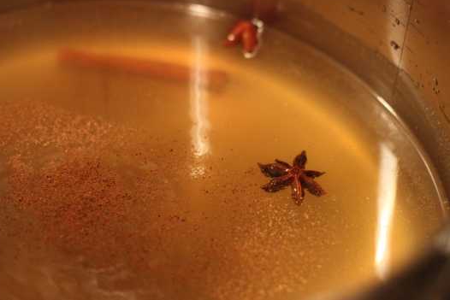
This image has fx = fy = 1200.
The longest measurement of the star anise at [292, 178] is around 2.7 centimetres.
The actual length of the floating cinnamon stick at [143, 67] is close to 7.4 centimetres.
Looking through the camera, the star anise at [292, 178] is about 46.8 centimetres away.
